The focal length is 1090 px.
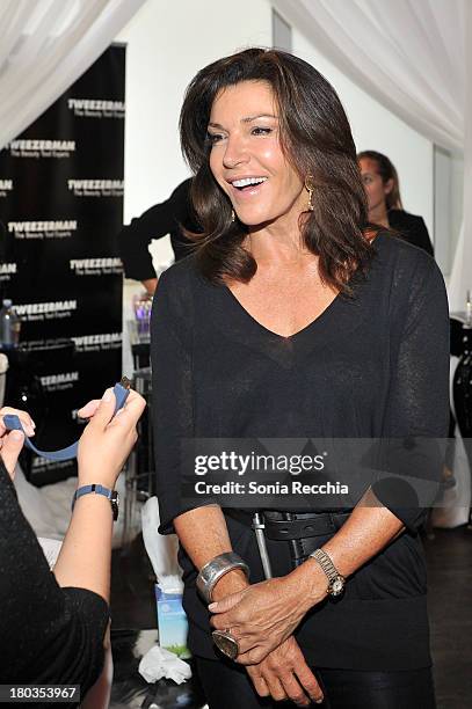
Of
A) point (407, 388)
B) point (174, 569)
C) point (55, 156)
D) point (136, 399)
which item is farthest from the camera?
point (55, 156)

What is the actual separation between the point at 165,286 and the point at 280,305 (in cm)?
20

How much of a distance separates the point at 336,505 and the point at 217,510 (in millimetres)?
191

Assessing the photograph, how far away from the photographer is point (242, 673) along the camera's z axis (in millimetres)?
1684

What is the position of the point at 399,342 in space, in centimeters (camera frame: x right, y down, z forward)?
(25, -2, 170)

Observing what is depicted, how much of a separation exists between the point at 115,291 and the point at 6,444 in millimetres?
4429

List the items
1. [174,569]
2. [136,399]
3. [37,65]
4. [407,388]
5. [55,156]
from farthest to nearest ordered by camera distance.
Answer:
[55,156] > [37,65] > [174,569] > [407,388] > [136,399]

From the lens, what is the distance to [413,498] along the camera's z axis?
1.68m

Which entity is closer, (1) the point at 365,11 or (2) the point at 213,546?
(2) the point at 213,546

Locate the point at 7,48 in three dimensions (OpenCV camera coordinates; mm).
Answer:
(-914, -1227, 4355)

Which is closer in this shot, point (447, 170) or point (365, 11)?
point (365, 11)

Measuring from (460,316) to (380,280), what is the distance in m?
3.14

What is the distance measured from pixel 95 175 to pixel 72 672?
4.78m

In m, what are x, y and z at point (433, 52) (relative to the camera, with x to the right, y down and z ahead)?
(0.90, -1.37, 4.95)

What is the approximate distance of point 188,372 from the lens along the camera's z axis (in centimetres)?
177

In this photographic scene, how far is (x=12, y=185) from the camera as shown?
5316 millimetres

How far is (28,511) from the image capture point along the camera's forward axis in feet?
14.4

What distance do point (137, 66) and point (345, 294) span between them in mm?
4671

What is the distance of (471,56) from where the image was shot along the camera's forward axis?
15.9ft

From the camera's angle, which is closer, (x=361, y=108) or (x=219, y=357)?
(x=219, y=357)

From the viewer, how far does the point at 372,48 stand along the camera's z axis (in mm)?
4965

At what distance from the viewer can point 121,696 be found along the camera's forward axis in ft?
8.48

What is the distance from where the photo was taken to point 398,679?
163 centimetres
